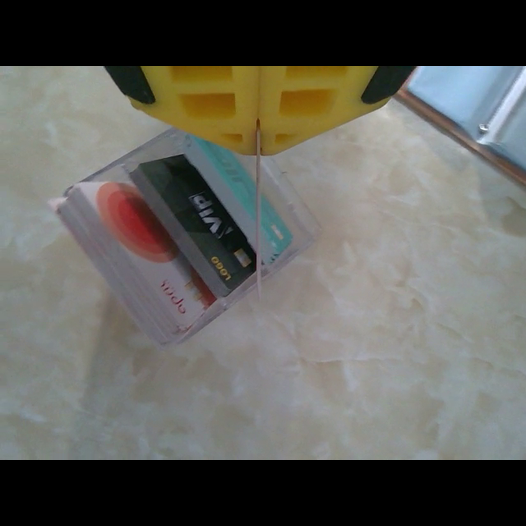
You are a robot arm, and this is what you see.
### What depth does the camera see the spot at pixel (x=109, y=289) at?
approx. 234 mm

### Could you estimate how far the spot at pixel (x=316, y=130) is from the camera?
approx. 75 mm

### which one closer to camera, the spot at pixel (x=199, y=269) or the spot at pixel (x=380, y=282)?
the spot at pixel (x=199, y=269)

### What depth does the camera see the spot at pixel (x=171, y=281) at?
approx. 171 mm

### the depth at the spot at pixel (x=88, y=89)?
approx. 229 mm

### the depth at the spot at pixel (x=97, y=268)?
approx. 157 mm

